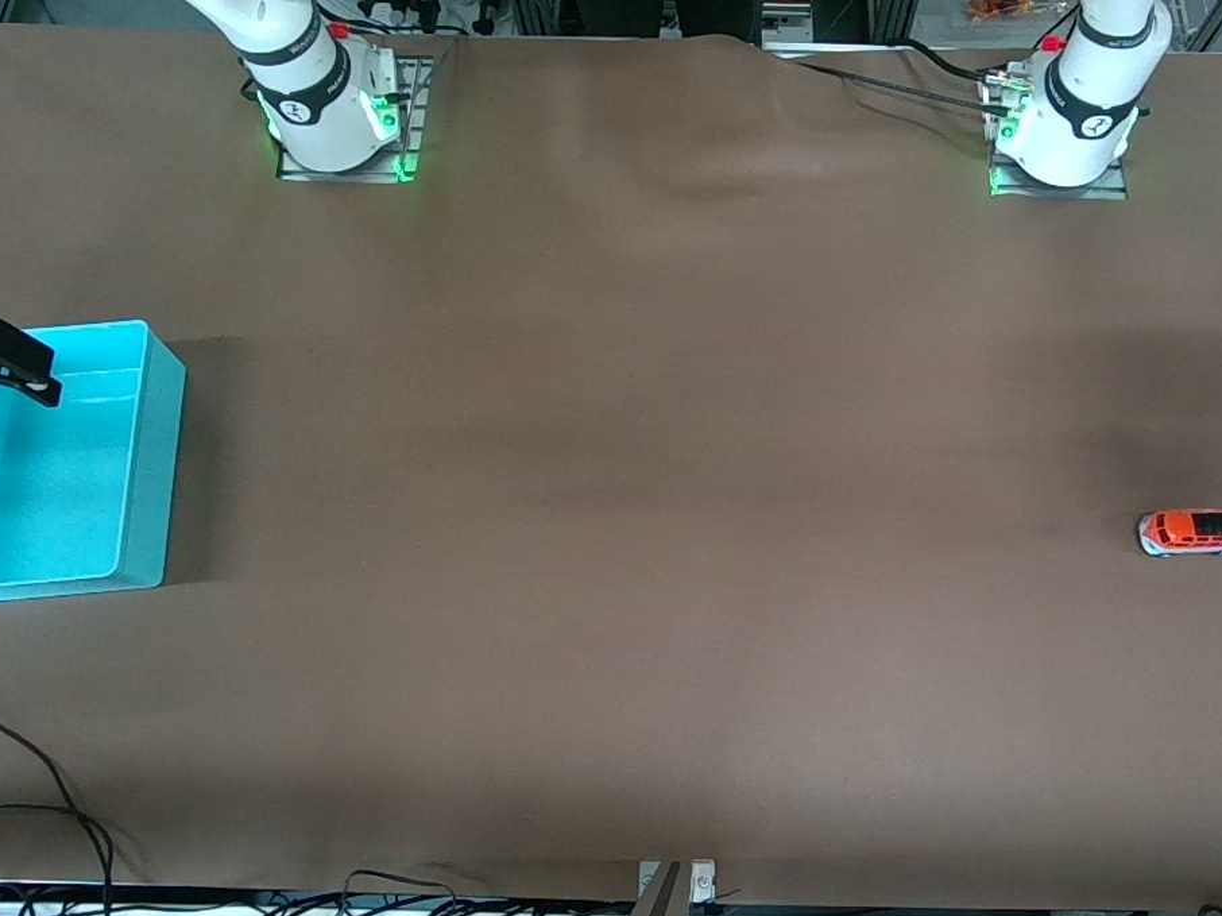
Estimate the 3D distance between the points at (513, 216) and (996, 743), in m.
0.93
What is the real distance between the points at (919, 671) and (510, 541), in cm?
51.4
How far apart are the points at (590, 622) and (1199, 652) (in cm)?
72.3
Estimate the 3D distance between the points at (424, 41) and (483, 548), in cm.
79.8
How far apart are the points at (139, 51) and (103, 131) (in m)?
0.14
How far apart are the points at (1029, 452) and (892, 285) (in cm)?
28.9
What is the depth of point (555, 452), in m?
1.12
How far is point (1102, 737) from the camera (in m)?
1.01
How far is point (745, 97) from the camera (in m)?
1.26
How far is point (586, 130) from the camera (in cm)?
126.0
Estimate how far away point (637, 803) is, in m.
0.99
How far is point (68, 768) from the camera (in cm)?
99.9
